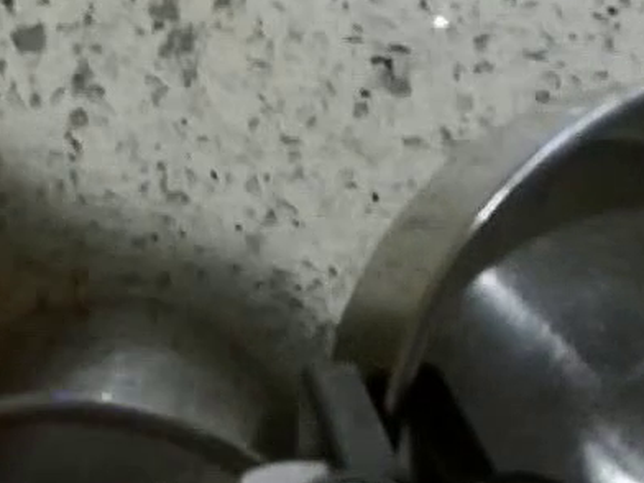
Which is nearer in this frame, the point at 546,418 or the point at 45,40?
the point at 546,418

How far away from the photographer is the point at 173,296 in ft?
0.859

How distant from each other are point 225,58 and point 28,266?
62 millimetres

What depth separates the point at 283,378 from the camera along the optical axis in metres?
0.269

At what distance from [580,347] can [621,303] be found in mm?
10

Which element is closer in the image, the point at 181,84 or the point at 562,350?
the point at 562,350

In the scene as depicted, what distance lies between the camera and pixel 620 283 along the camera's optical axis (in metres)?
0.215

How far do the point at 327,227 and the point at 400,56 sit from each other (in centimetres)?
3.8

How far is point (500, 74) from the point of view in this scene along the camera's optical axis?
0.253m

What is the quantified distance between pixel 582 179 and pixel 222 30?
0.267 feet

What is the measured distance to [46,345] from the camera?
10.26 inches

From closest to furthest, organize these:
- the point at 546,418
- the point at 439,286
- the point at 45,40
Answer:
the point at 439,286 < the point at 546,418 < the point at 45,40

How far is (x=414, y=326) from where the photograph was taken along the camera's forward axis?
16.3 cm

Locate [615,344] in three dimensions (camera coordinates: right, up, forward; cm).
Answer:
(5.0, -1.8, 21.8)

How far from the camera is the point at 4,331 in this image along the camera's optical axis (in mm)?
261

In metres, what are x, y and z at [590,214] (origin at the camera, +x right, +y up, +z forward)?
(0.044, 0.004, 0.209)

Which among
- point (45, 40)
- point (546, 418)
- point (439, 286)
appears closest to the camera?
point (439, 286)

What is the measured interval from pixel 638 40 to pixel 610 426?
8.1cm

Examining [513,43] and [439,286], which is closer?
[439,286]

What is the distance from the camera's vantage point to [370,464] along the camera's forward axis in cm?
13.8

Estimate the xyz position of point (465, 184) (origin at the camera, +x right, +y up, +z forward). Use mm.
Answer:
(20, 8, 176)

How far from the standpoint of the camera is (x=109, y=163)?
0.830 ft
